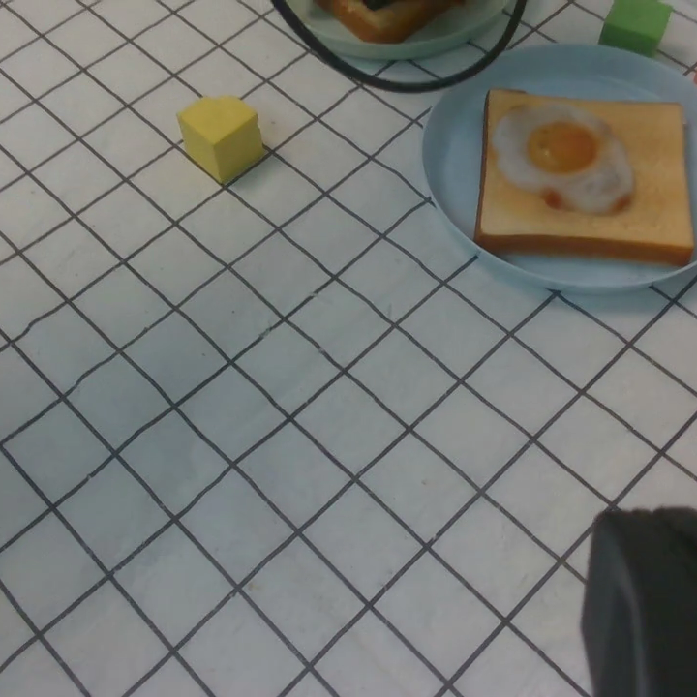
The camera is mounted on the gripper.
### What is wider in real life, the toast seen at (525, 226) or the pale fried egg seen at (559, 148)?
The toast

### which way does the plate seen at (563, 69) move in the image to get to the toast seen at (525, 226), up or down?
Down

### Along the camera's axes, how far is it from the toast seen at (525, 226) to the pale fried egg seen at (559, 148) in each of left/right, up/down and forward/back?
Right by 2.4 cm, up by 4.7 cm and forward by 1.8 cm

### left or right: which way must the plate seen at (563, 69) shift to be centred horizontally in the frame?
Left

